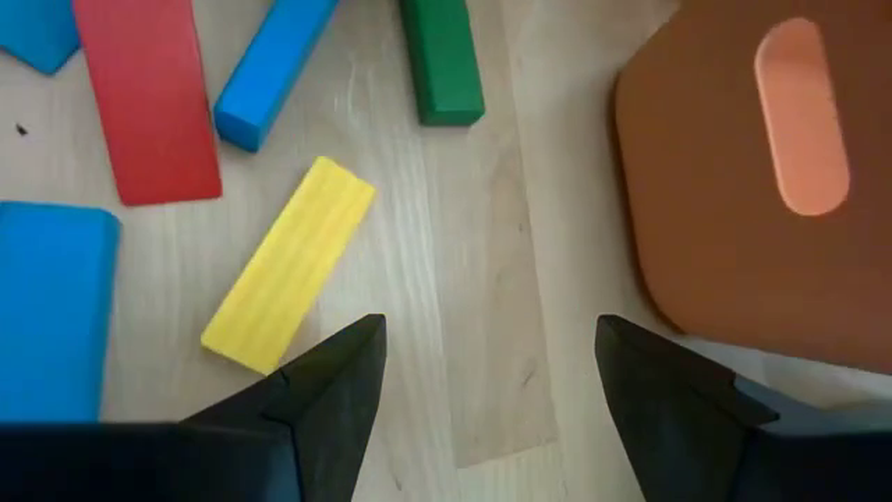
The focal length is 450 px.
<question>which direction should the robot hand go, and how much, to face the blue bar at (268, 70) straight on
[1] right by 6.8 centimetres / down by 5.9 centimetres
[2] right by 6.8 centimetres / up by 5.9 centimetres
[3] left by 6.8 centimetres / up by 5.9 centimetres
[4] left by 6.8 centimetres / down by 5.9 centimetres</question>
<answer>3</answer>
<question>Say whether the yellow block at (248, 333) is less than 10 centimetres from the pincer tips.
[1] Yes
[2] No</question>
<answer>1</answer>
<question>Do I correct left or right to get aligned with the red block at (137, 32)?
[1] right
[2] left</question>
<answer>2</answer>
<question>The green bar at (438, 69) - up or down from the gripper axis in the wrist image?
[1] up
[2] down</question>
<answer>1</answer>
<question>How far is the green bar at (438, 69) laterally from where the fingertips are in centimetres?</question>
<answer>Left by 1.5 centimetres</answer>
<question>How far should the end effector advance along its axis to be level with the red block at (137, 32)?
[1] 4.8 centimetres
[2] 11.3 centimetres
[3] 7.4 centimetres</question>
<answer>1</answer>
